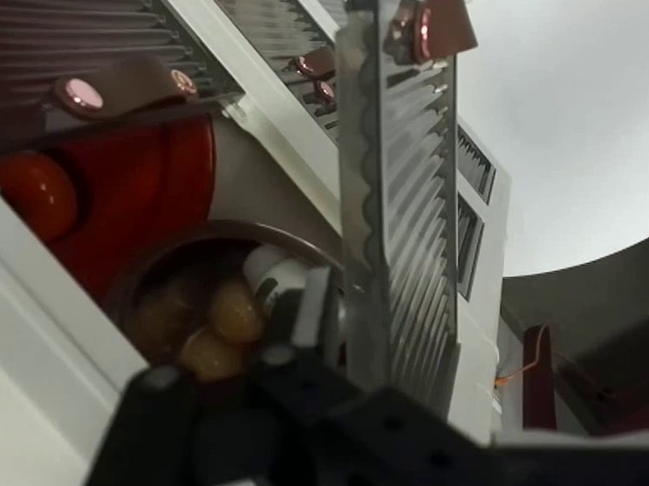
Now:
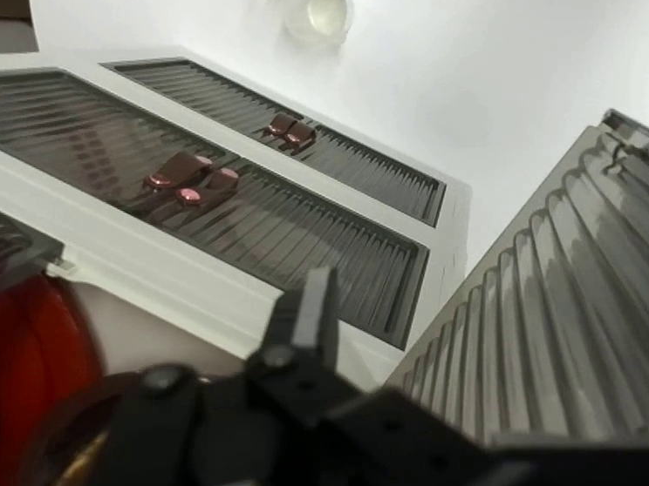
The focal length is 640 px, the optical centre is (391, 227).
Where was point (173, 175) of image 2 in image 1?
[316, 65]
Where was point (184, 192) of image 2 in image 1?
[323, 86]
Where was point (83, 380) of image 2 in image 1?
[191, 212]
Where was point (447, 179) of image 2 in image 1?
[497, 165]
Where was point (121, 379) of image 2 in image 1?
[243, 227]
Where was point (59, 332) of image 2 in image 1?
[190, 163]
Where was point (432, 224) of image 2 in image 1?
[486, 200]
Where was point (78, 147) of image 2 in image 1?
[243, 2]
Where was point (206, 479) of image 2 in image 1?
on the gripper
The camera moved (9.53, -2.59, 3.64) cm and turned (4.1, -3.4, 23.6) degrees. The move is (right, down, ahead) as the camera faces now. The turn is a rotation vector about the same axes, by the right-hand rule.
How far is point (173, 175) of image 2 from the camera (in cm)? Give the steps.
Same point in image 1: (316, 65)
Lens distortion: small
With the camera's turn undone = (316, 65) rotated by (-4.1, 3.4, -23.6) degrees = (306, 148)
Disparity in x = 306 - 173 = 133 px
Pixels from centre = 306 - 391 = -85 px
Depth = (focal length * move right - pixels from centre * move ahead) / disparity = (640 * 9.53 - (-85) * 3.64) / 133 = (6099.2 - (-309.4)) / 133 = 6408.6 / 133 = 48.2 cm
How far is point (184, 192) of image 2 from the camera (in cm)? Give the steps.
Same point in image 1: (323, 86)
Lens distortion: small
With the camera's turn undone = (323, 86) rotated by (-4.1, 3.4, -23.6) degrees = (320, 163)
Disparity in x = 320 - 184 = 136 px
Pixels from centre = 320 - 391 = -71 px
Depth = (focal length * move right - pixels from centre * move ahead) / disparity = (640 * 9.53 - (-71) * 3.64) / 136 = (6099.2 - (-258.44)) / 136 = 6357.64 / 136 = 46.7 cm
